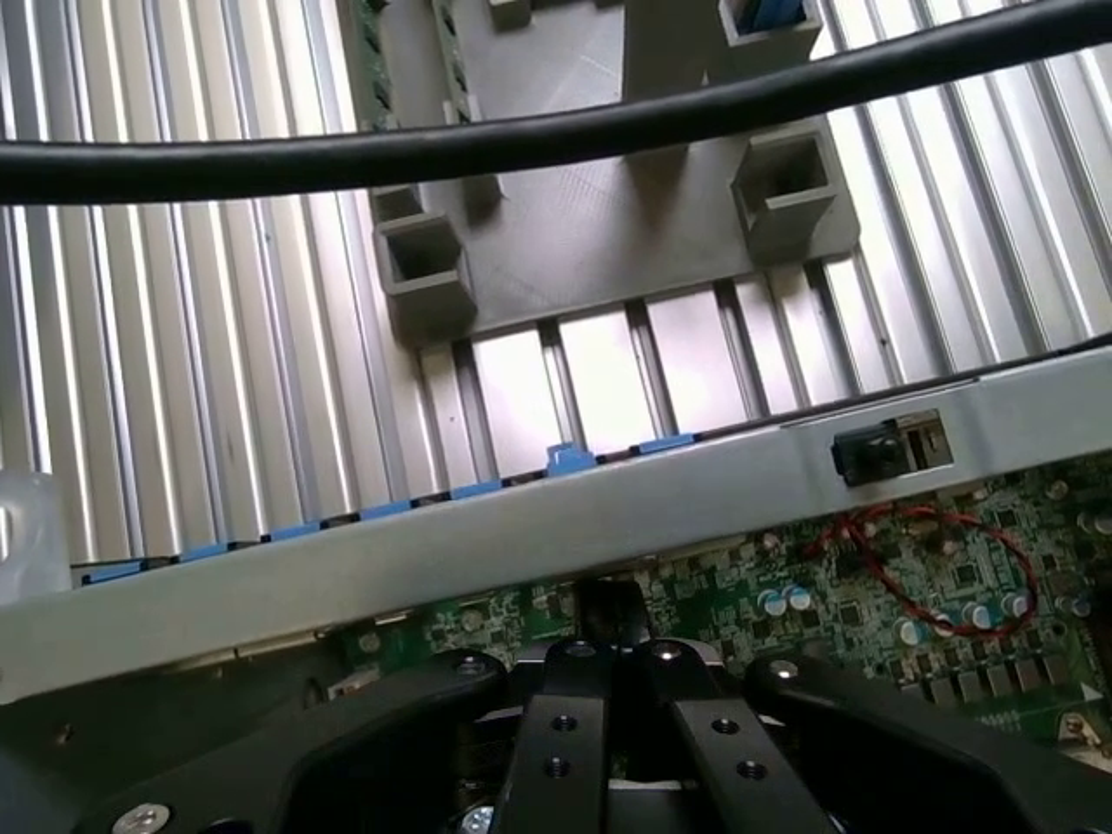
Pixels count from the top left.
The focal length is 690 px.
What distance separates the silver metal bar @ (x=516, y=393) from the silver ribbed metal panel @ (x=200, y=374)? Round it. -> 0.15 m.
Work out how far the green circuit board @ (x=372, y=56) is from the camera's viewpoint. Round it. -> 0.31 m.
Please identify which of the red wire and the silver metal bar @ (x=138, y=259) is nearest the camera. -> The red wire.
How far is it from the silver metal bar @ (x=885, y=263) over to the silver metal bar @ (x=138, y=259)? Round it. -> 0.34 m.
